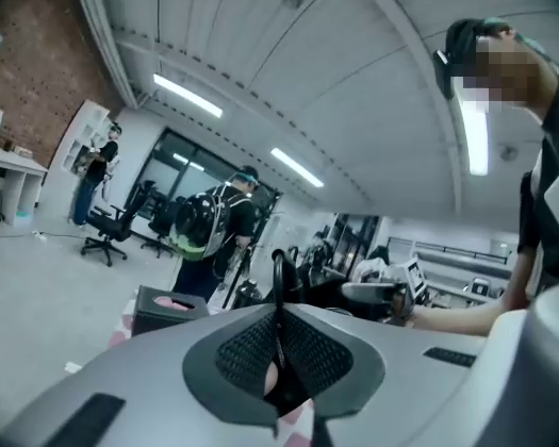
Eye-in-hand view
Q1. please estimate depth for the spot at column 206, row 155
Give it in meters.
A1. 3.722 meters

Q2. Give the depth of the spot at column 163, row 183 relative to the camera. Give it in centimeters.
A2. 327.2 centimeters

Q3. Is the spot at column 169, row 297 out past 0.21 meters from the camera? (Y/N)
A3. Y

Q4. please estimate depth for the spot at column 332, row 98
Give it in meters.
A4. 1.575 meters

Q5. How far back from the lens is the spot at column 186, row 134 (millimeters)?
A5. 3297 millimeters

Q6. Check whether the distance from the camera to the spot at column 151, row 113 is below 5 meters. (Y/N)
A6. Y

